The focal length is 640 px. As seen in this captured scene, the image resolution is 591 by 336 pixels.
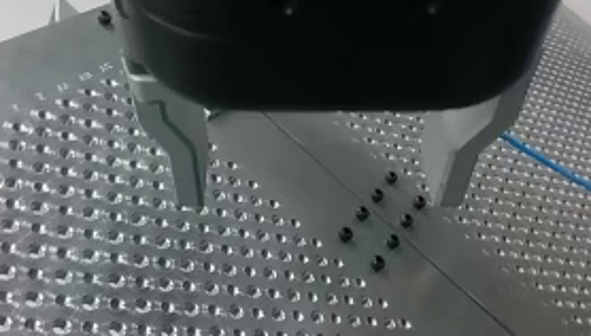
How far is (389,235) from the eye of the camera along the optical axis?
491mm

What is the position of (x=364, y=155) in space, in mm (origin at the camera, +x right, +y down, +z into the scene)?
(57, -10, 537)

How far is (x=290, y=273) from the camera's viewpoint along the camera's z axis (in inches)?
16.51

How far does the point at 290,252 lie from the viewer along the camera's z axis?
42.9 cm

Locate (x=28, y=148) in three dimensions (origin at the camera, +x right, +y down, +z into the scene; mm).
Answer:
(-158, -12, 378)

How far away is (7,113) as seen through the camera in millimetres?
386

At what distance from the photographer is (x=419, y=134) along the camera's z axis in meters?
0.598

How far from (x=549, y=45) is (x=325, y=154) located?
1.723 feet

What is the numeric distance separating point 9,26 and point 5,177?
0.518 feet

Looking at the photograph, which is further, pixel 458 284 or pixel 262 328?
pixel 458 284

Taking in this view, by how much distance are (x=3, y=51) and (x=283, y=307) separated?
0.803 ft

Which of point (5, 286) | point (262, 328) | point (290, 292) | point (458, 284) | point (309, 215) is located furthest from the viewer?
point (458, 284)

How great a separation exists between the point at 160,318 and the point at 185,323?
15 mm

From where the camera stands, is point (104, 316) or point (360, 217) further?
point (360, 217)

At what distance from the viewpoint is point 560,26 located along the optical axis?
967mm

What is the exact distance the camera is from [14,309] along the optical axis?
0.315 metres

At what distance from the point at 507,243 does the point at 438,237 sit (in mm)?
77

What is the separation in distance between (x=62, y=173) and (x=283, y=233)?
0.148 meters

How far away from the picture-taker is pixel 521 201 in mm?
611

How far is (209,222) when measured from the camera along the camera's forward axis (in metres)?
0.411

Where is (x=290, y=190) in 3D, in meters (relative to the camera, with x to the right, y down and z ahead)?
(-0.004, 0.016, 0.466)

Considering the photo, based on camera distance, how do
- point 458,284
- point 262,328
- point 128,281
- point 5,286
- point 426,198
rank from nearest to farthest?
point 5,286, point 128,281, point 262,328, point 458,284, point 426,198

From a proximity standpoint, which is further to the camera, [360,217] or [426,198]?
[426,198]
